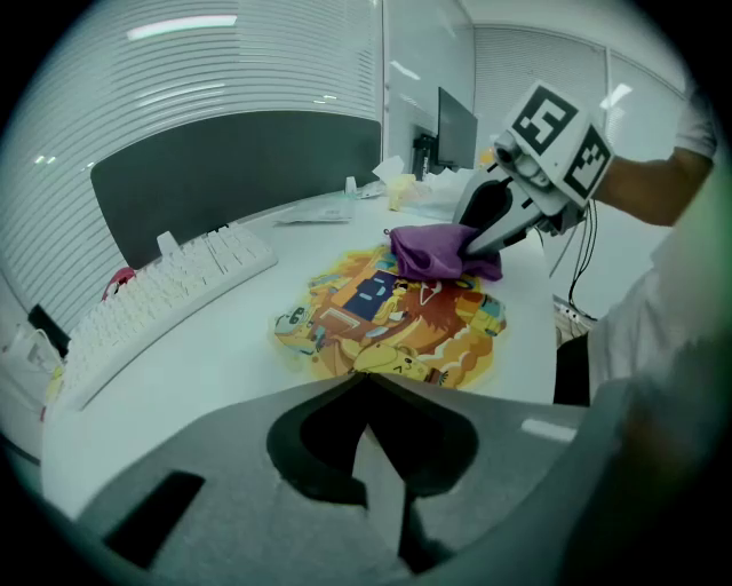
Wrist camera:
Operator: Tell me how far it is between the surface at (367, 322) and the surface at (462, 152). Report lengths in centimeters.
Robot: 125.9 cm
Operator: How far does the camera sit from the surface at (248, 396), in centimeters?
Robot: 9.7 cm
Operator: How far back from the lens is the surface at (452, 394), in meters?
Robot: 0.067 m
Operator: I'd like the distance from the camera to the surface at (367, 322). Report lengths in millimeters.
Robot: 149 mm
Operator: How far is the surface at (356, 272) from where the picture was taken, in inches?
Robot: 8.0 in
